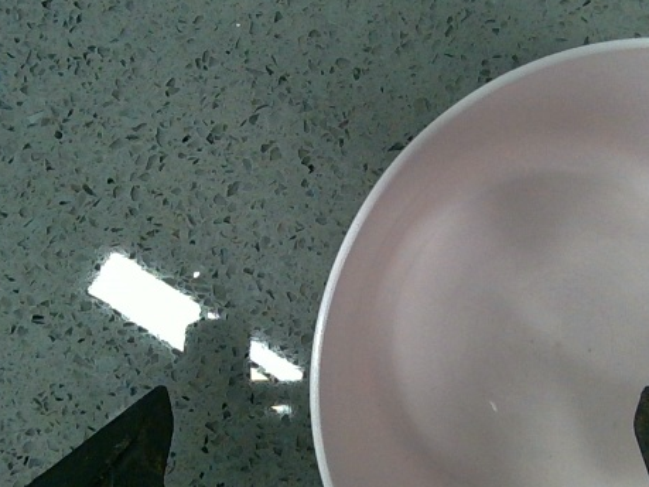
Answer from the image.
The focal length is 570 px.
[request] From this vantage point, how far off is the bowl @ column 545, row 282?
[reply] roughly 135 mm
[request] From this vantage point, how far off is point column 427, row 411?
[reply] roughly 135 mm
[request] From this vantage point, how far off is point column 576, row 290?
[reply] roughly 134 mm
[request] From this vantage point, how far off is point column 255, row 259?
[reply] roughly 138 mm
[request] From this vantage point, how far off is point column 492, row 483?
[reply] roughly 134 mm
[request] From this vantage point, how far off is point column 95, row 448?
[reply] roughly 80 mm
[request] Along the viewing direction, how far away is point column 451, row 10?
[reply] roughly 138 mm
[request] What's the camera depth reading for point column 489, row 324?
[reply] roughly 135 mm
